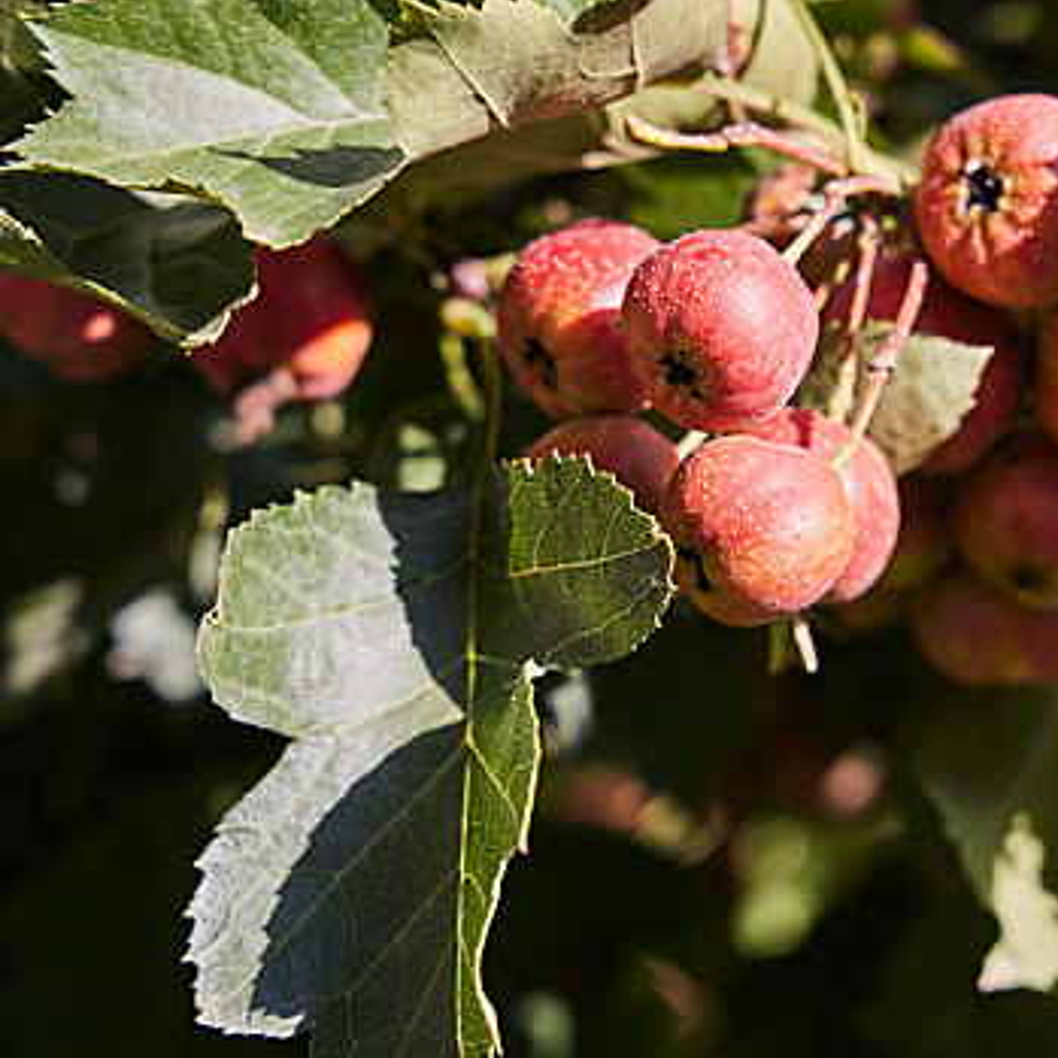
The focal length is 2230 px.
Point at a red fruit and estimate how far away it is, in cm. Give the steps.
Pixel: (956, 328)
Opposite edges: (883, 259), (1001, 431)
Apparent size = sqrt((1001 - 883)**2 + (431 - 259)**2) = 209 px
True size ~ 1.9 cm
Depth = focal length * true size / apparent size = 2230 * 1.9 / 209 = 20.3 cm
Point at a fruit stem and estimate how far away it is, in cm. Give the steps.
Pixel: (735, 140)
Opposite edges: (626, 128), (847, 168)
Apparent size = sqrt((847 - 626)**2 + (168 - 128)**2) = 225 px
True size ~ 1.9 cm
Depth = focal length * true size / apparent size = 2230 * 1.9 / 225 = 18.8 cm
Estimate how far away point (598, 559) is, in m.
0.181
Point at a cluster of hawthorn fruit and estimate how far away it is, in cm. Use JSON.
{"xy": [832, 483], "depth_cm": 18.2}
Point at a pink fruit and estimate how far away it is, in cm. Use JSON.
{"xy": [1023, 198], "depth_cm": 19.0}
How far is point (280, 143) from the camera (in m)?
0.189
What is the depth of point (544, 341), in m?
0.193
